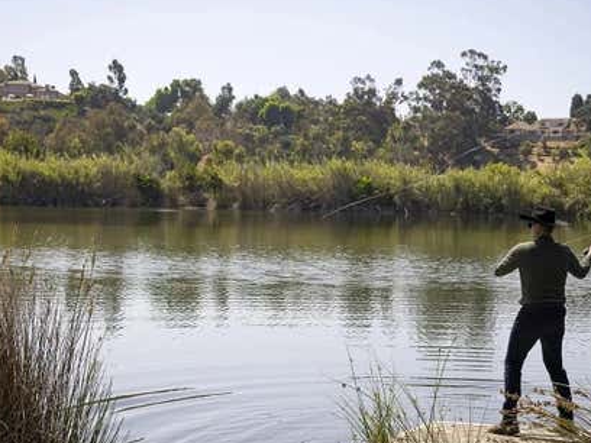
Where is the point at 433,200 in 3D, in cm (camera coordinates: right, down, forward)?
(792, -120, 6423)

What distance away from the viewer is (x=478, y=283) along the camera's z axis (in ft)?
93.4

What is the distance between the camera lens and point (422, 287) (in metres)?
27.6

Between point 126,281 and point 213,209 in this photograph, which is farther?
point 213,209

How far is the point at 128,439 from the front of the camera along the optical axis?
12133 mm

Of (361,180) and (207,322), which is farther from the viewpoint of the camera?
(361,180)

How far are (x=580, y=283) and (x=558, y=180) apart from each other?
34.0 meters

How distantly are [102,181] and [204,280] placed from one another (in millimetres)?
41458

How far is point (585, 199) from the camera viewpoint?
58.9m

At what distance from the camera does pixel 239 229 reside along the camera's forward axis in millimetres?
49572

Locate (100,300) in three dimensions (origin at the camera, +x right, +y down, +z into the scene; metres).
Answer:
(-4.14, 1.68, 24.08)

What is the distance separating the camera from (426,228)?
5347cm

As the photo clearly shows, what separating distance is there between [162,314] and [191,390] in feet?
24.0

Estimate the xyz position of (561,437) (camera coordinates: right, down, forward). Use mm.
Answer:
(1741, 1419, 7282)

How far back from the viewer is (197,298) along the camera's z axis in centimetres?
2505

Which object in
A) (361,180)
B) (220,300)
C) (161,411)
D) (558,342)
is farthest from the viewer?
(361,180)

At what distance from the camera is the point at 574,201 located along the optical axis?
59460mm

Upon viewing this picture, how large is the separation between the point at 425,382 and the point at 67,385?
774cm

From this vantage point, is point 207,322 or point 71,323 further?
point 207,322

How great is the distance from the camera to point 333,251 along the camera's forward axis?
38527mm

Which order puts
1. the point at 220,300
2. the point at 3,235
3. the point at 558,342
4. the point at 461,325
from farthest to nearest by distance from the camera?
the point at 3,235, the point at 220,300, the point at 461,325, the point at 558,342

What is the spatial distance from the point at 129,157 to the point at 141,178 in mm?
7275

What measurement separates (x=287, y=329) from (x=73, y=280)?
763 centimetres
